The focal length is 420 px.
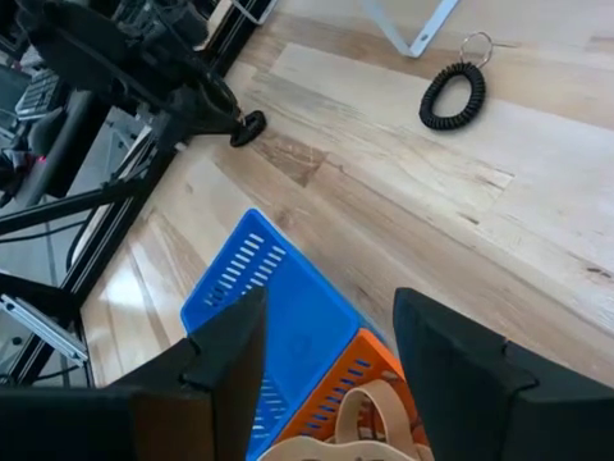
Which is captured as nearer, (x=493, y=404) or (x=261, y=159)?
(x=493, y=404)

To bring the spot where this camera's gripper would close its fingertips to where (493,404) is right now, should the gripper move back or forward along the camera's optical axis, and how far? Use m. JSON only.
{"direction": "back", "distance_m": 0.047}

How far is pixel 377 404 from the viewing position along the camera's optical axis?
22.8 centimetres

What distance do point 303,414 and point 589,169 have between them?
8.49 inches

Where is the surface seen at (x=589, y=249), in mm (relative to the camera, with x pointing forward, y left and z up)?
(227, -151, -10)

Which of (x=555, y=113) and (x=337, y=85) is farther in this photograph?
(x=337, y=85)

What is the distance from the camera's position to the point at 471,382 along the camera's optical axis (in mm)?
69

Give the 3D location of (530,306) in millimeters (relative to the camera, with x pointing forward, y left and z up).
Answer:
(235, -125, -43)

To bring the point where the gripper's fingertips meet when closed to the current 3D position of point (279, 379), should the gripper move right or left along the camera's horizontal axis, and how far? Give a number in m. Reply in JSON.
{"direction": "left", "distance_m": 0.029}

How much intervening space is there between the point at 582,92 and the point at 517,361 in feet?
0.843

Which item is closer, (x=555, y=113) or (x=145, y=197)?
(x=555, y=113)

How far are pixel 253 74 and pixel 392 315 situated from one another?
38.5 cm

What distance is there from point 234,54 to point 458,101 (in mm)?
388

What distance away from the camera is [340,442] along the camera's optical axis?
246 mm

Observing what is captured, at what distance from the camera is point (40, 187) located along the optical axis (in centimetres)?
84.7

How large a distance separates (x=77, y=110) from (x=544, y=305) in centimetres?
92.4

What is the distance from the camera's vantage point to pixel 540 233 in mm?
245

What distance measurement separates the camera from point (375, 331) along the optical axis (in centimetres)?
28.9

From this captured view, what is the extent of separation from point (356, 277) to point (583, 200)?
6.04 inches

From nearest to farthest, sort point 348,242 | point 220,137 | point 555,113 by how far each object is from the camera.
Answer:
point 555,113 < point 348,242 < point 220,137

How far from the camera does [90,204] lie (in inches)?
22.68

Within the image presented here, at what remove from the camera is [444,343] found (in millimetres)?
77

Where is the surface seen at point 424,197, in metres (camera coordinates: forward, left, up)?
(0.306, -0.085, 0.024)

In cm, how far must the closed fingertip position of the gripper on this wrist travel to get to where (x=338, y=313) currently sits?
21.0

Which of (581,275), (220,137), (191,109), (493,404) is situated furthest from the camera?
(220,137)

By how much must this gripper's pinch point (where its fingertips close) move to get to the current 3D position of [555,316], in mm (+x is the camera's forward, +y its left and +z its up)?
(116, -126, -27)

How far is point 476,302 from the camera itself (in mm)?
255
